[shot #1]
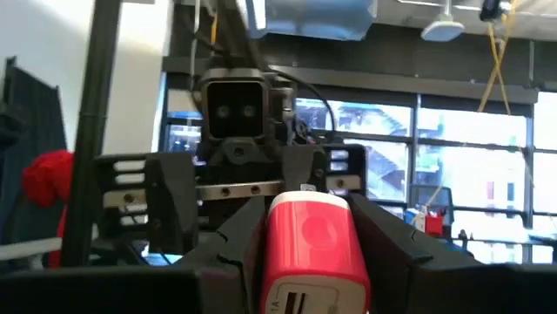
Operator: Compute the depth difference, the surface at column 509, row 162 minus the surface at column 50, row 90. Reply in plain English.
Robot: About 1.1 meters further away.
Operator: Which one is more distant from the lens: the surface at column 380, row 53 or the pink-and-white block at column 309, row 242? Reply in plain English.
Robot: The surface at column 380, row 53, I'd say.
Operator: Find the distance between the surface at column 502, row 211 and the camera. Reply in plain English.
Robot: Roughly 3.4 meters.
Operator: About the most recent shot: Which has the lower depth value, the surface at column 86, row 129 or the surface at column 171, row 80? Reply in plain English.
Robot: The surface at column 86, row 129 is closest.
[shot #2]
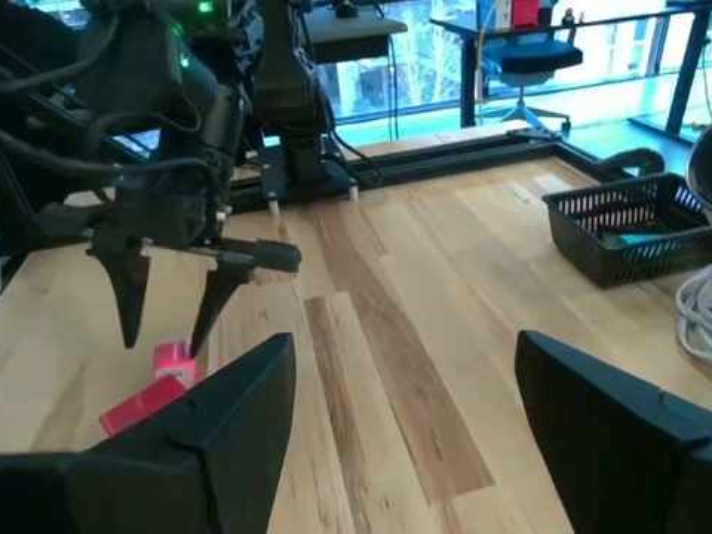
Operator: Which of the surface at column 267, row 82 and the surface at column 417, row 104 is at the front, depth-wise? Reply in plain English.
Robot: The surface at column 267, row 82 is closer.
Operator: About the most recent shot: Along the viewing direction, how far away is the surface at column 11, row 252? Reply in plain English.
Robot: Around 0.6 meters.
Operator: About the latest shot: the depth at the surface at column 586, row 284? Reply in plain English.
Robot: 0.4 meters, roughly.
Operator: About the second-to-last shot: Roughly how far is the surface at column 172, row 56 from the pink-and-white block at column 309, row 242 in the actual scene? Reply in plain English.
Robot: Close to 3.5 meters.
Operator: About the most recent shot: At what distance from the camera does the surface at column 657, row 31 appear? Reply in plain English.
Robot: Close to 3.5 meters.
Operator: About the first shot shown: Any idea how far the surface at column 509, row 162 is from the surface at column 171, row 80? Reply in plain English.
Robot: 4.2 meters or so.
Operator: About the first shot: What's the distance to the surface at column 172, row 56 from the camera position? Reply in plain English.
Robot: Somewhere near 3.1 meters.
